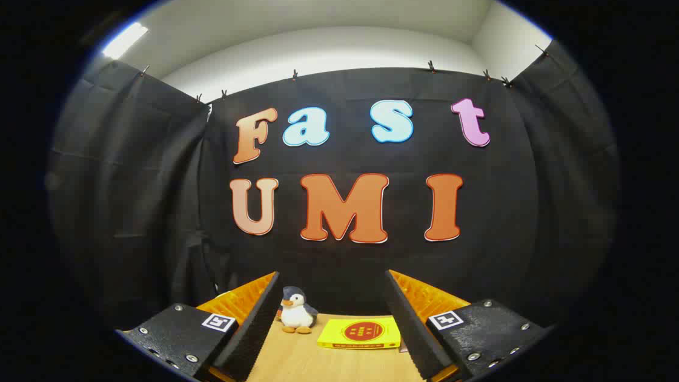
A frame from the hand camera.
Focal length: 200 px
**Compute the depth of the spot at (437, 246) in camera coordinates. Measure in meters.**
roughly 0.738 m

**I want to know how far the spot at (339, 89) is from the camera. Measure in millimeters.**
roughly 909 mm

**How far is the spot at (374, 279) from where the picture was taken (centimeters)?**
roughly 78.9 cm

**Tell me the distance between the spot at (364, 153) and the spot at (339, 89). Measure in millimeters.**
roughly 431 mm

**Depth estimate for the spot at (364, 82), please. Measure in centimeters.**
roughly 88.2 cm

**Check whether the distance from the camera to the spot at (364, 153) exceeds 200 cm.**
no

